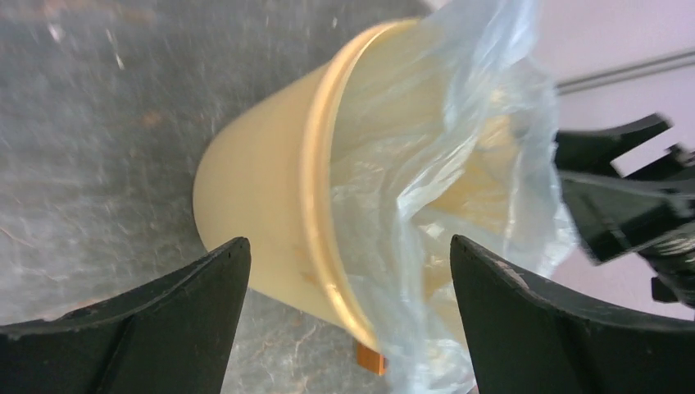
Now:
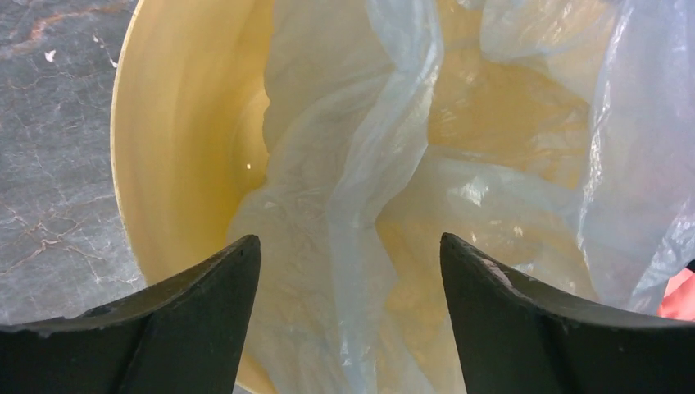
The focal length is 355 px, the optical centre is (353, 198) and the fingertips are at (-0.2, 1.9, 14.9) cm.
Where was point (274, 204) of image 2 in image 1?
[344, 198]
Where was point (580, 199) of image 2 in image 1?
[503, 238]
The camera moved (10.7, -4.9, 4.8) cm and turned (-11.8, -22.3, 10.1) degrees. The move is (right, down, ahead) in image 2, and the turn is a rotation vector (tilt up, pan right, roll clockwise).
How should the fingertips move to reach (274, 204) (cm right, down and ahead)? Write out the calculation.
Match in image 1: (344, 198)
Lens distortion: small
Without the rotation = (344, 198) rotated by (11.8, 22.3, -10.1) degrees = (483, 109)
Disparity in x = 483 - 274 = 209 px
Pixels from centre = 483 - 353 = 130 px
Depth = (focal length * move right - pixels from centre * move ahead) / disparity = (355 * 10.7 - 130 * 4.8) / 209 = (3798.5 - 624) / 209 = 3174.5 / 209 = 15.2 cm
Right of the camera = (x - centre x) * depth / focal length = (274 - 353) * 15.2 / 355 = -3.4 cm
Down from the camera = (y - centre y) * depth / focal length = (204 - 198) * 15.2 / 355 = 0.3 cm
From the fingertips = (right, down, depth) - fingertips = (-3.4, 0.3, 15.2) - (-0.2, 1.9, 14.9) = (-3.2, -1.6, 0.3) cm
Would closing now pinch that exact spot? maybe
